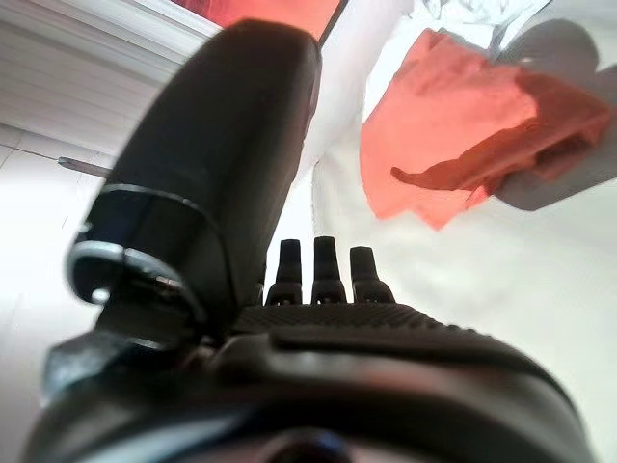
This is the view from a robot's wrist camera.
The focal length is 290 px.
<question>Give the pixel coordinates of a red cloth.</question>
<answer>(454, 145)</answer>
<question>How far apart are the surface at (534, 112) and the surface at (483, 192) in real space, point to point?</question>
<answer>roughly 74 mm</answer>
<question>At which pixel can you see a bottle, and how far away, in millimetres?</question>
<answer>I can't find the bottle in this picture.</answer>
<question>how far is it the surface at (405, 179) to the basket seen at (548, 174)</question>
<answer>No basket in view, so I can't say.</answer>
